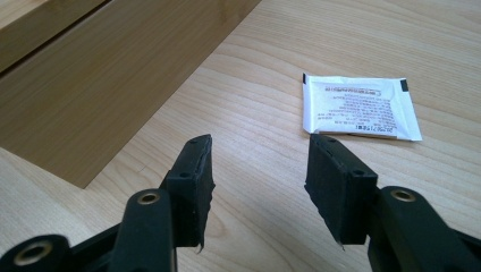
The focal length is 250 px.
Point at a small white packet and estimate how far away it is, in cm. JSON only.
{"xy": [353, 105], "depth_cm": 15.5}
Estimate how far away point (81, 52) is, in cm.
11.3
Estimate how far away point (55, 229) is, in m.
0.14
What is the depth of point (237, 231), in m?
0.13
